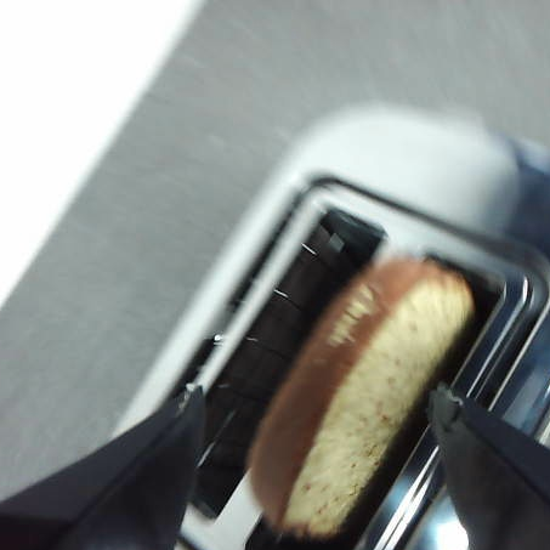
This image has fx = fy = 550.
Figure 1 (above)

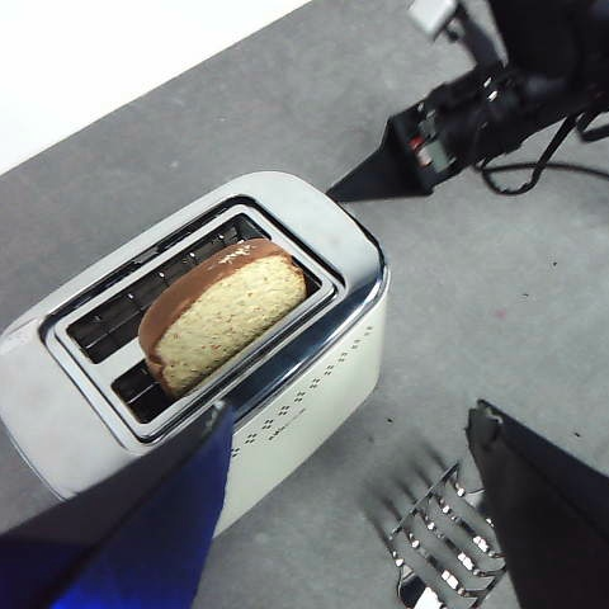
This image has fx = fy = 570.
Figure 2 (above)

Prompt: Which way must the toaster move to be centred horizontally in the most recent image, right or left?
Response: right

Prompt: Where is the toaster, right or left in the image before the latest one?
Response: right

